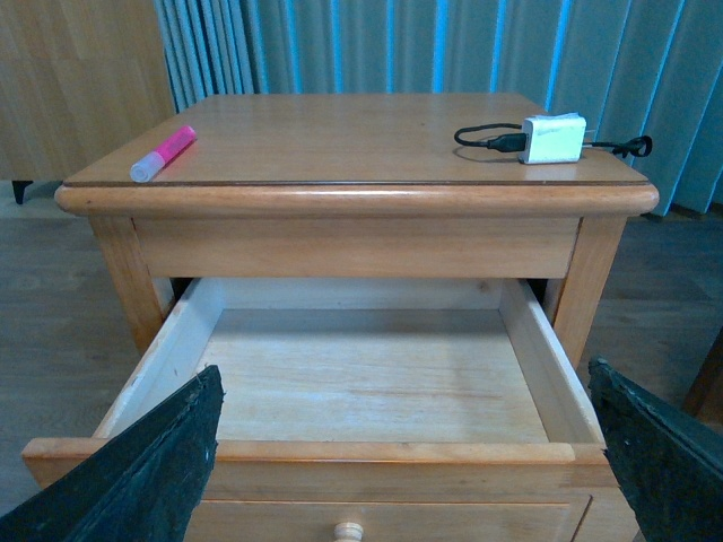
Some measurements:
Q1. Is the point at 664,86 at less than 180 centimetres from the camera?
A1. yep

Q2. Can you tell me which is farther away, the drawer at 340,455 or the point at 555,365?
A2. Looking at the drawer at 340,455 and the point at 555,365, the one further back is the point at 555,365.

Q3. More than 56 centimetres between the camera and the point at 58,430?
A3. yep

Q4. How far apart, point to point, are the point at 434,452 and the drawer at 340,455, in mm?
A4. Measured in 3D, the distance from the point at 434,452 to the drawer at 340,455 is 54 millimetres.

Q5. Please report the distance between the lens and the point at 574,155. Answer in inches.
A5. Looking through the camera, the point at 574,155 is about 15.5 inches away.

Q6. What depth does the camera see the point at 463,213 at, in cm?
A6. In camera coordinates, the point at 463,213 has a depth of 36.3 centimetres.

